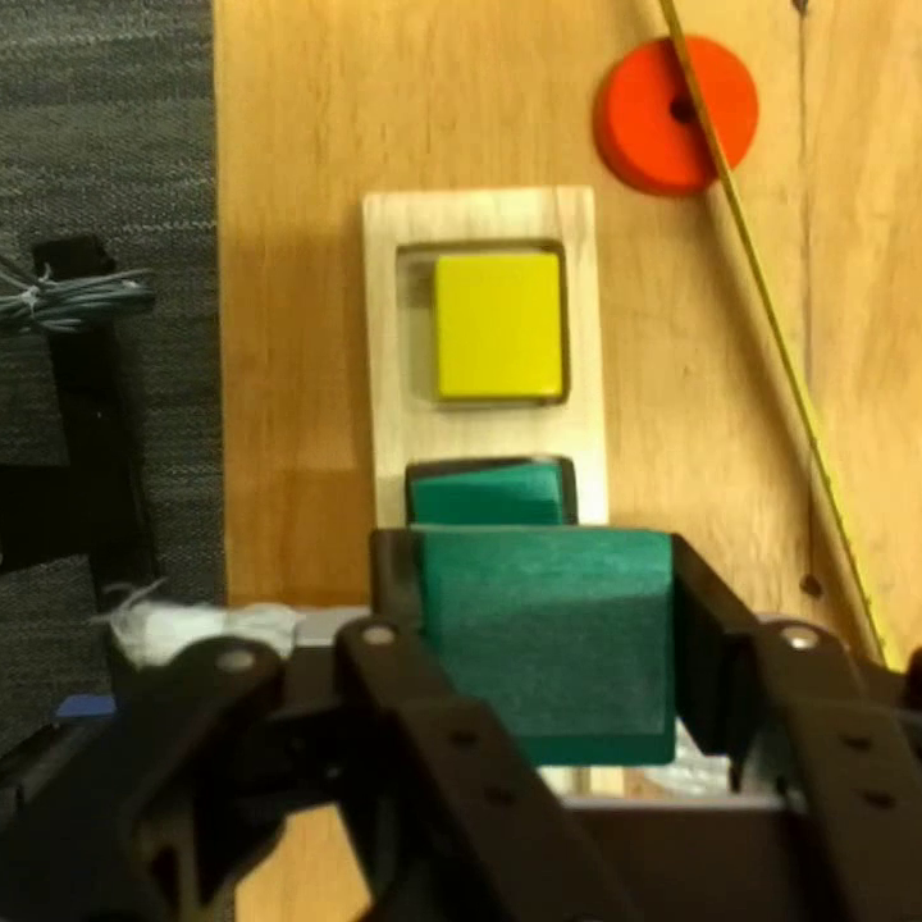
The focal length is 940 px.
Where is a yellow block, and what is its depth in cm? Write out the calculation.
Location: (496, 286)
Endpoints: (498, 254), (501, 399)
Apparent span = √((501 - 498)² + (399 - 254)²) = 145 px
True span ≈ 3.2 cm
Depth = focal length × true span / apparent span = 940 × 3.2 / 145 = 20.7 cm
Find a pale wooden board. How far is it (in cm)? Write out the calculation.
Location: (537, 219)
Endpoints: (369, 362), (600, 353)
Apparent span = √((600 - 369)² + (362 - 353)²) = 231 px
True span ≈ 5.3 cm
Depth = focal length × true span / apparent span = 940 × 5.3 / 231 = 21.6 cm
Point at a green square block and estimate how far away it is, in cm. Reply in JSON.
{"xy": [547, 597], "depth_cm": 14.7}
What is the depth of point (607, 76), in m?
0.23
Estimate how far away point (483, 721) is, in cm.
10.0
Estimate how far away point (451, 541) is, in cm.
15.0
